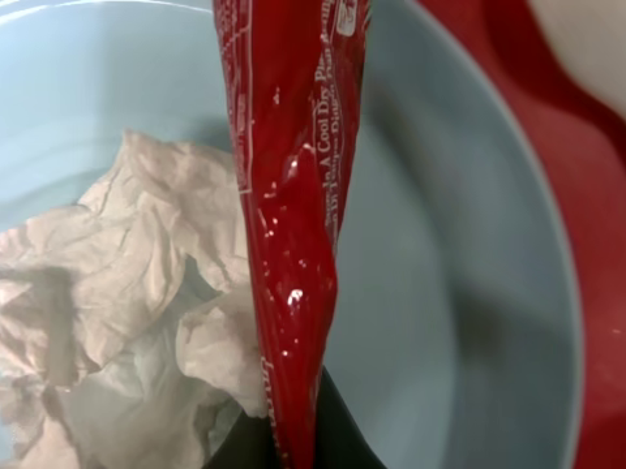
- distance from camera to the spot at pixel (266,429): 6.4 cm.
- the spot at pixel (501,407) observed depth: 10.2 cm.
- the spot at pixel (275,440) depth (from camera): 6.3 cm.
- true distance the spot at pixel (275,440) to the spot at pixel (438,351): 5.3 cm.
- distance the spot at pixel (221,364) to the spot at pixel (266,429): 2.6 cm.
